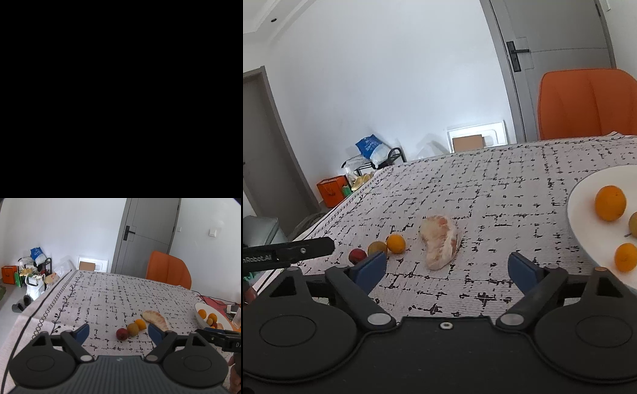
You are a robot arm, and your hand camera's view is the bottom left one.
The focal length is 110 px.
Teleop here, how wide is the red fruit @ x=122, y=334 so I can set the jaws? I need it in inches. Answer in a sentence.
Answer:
I'd put it at 0.9 in.
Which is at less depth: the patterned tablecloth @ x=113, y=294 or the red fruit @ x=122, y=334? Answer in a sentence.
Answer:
The red fruit is nearer.
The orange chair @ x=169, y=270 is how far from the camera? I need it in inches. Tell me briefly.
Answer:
Approximately 33.7 in.
